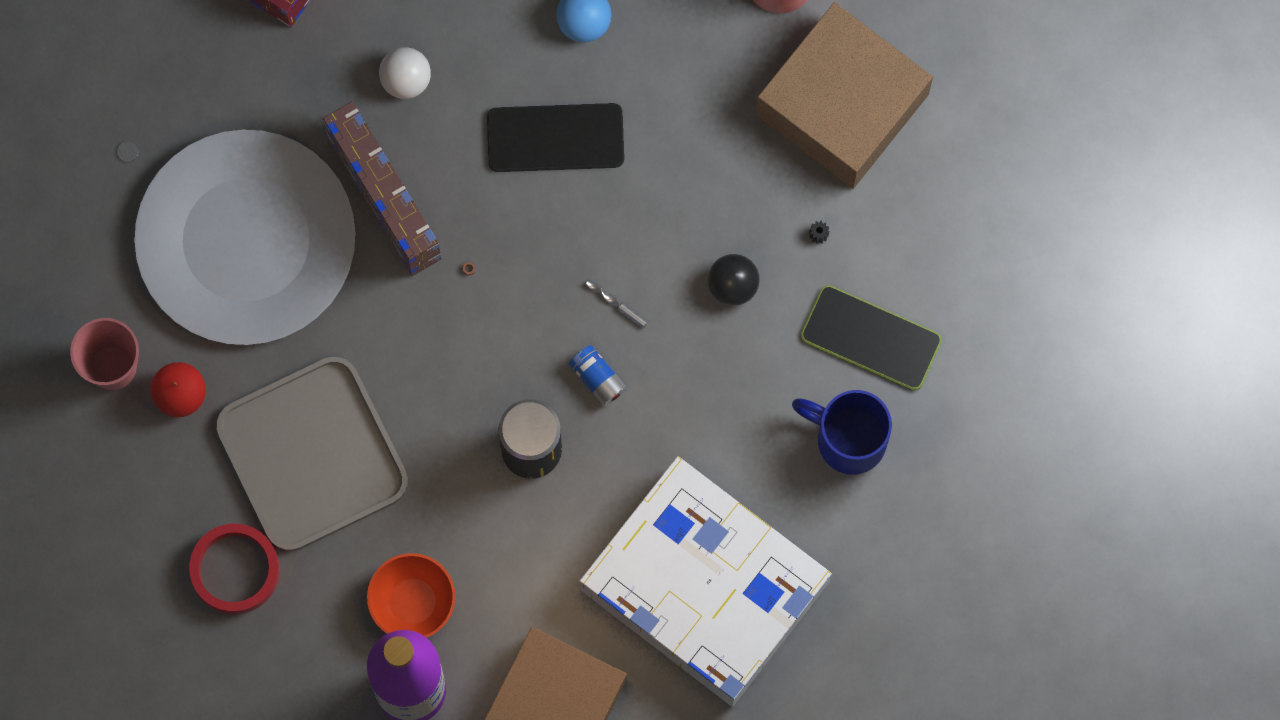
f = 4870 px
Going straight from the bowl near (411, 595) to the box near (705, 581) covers 0.32 meters.
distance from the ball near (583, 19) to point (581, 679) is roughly 0.73 meters
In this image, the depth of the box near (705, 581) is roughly 5.21 meters.
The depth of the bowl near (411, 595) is 5.27 meters.
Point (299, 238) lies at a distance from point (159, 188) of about 0.16 meters.
